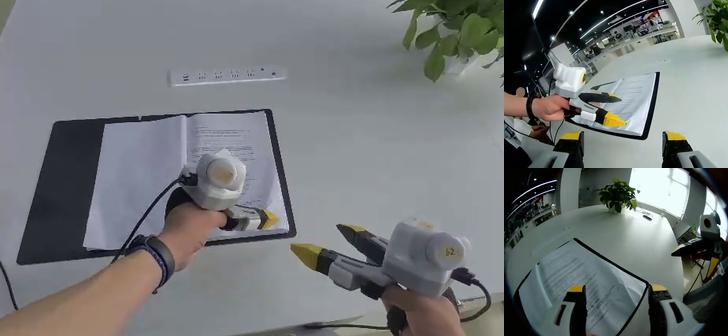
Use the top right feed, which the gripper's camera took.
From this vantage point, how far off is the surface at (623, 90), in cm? Maybe 40.2 cm.
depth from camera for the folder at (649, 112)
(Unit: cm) Close to 24.6 cm.
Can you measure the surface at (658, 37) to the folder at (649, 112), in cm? The distance is about 450.1 cm.
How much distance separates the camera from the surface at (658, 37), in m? It's 3.661 m away.
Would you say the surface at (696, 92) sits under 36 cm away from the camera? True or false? true
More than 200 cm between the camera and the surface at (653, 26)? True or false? true
